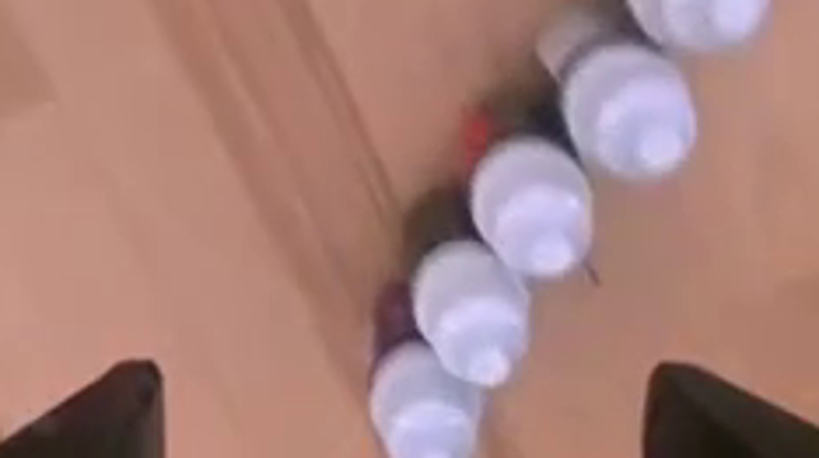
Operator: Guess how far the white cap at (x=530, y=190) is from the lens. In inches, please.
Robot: The white cap at (x=530, y=190) sits about 6.4 in away.
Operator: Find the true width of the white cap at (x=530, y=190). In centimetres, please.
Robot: Around 1.7 cm, I'd say.
